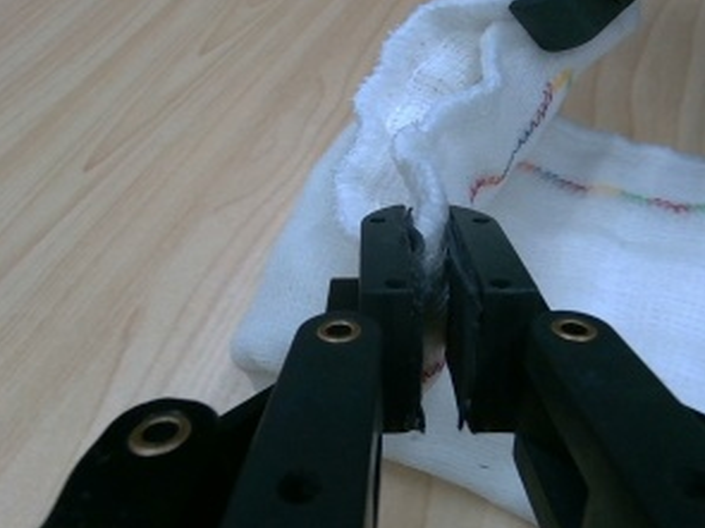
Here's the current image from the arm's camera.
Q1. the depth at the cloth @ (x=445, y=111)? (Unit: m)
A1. 0.105 m

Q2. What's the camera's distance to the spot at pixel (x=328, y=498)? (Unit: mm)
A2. 50 mm

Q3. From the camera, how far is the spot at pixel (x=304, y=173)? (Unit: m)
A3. 0.199 m

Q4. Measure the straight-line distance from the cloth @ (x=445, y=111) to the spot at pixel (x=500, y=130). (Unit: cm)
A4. 1.6 cm

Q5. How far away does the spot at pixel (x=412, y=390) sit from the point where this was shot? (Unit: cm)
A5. 8.3 cm

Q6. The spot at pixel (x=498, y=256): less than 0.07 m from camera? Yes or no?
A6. no

